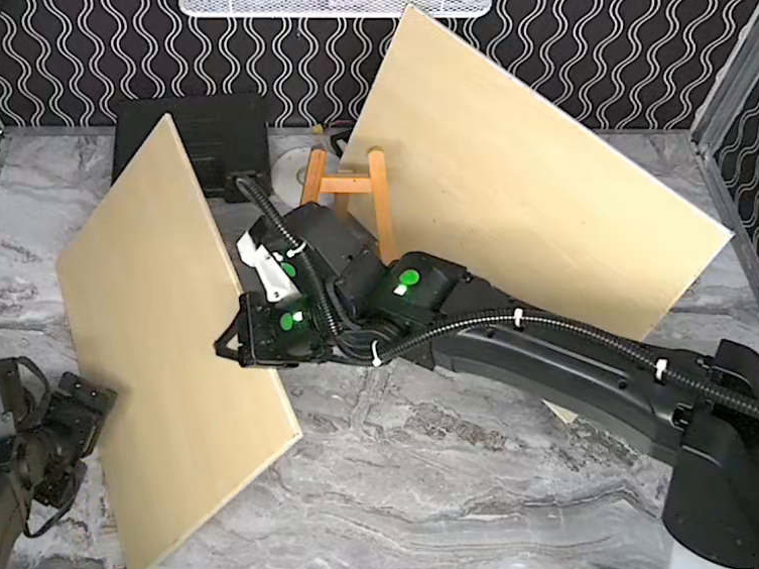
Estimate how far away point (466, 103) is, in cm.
87.0
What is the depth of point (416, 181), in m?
0.947
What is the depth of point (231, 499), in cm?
72.9
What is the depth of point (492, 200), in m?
0.888
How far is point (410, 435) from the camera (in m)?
0.913
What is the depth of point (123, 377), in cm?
89.6
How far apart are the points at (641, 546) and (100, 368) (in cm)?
66.4
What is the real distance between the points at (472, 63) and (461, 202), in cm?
16.8
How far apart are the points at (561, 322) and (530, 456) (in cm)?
44.5
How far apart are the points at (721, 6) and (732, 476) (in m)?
0.863
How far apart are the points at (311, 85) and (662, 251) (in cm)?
63.5
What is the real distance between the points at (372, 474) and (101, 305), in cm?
40.9
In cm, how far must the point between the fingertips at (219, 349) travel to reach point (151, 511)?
20.8
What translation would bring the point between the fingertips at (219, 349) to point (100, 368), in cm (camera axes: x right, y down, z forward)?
-17.0, 5.5, 17.2
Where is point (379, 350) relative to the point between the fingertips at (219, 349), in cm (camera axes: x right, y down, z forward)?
14.6, -3.5, -19.8
